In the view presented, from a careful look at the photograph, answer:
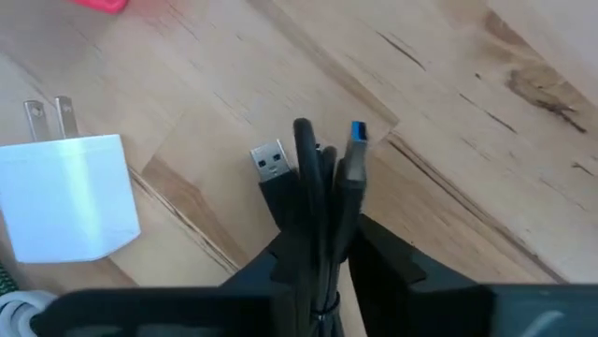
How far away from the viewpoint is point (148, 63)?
11.7 cm

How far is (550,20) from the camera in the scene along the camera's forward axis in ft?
0.31

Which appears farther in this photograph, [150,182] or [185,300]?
[150,182]

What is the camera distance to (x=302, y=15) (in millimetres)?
106

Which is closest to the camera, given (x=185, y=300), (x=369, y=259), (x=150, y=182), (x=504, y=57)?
(x=185, y=300)

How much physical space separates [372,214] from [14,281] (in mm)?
174

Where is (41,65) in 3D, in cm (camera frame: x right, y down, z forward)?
(-10.8, -4.2, 12.4)

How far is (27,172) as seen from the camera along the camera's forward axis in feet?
0.33

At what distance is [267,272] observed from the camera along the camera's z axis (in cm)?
6.3

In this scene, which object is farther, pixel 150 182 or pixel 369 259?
pixel 150 182

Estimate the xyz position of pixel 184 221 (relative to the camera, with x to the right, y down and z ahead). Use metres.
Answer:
(-0.050, 0.022, 0.128)

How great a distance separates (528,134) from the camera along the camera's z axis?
102mm

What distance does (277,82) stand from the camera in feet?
0.37

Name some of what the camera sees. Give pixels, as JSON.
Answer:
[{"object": "black cord", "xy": [318, 178]}]

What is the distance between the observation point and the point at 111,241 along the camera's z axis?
4.35 inches

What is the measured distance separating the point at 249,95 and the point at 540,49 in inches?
3.89

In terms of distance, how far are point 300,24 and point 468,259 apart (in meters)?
0.11

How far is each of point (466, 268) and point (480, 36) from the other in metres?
0.08
